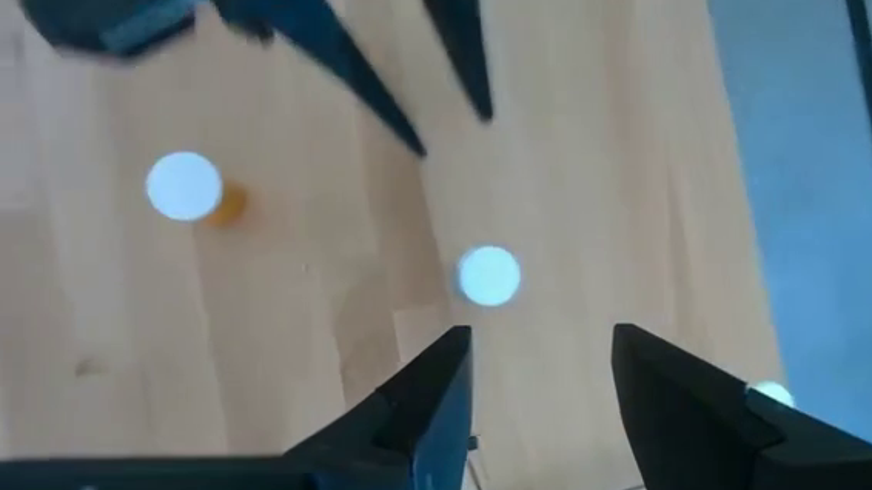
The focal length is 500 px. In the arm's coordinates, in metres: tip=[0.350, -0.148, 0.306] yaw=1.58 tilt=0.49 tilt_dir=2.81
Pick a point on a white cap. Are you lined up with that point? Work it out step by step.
White cap: pixel (182, 176)
Going straight down, the gripper lands at: (436, 327)
Offset right in the image ≈ -0.175 m
Offset up in the image ≈ 0.101 m
Image right, in the arm's axes = (cos(yaw), sin(yaw)) = (cos(1.58), sin(1.58)) = (-0.009, 1.000)
Image up, in the arm's axes = (-sin(yaw), cos(yaw)) = (-1.000, -0.009)
Move = offset right × image right + offset up × image up = -0.175 × (-0.009, 1.000) + 0.101 × (-1.000, -0.009) = (-0.099, -0.176) m
Goal = tip + move = (0.350, -0.148) + (-0.099, -0.176) = (0.251, -0.324) m
Distance to move = √((-0.099)² + (-0.176)²) = 0.202 m
Lined up (within 0.02 m)? 0.202 ≥ 0.02, so no
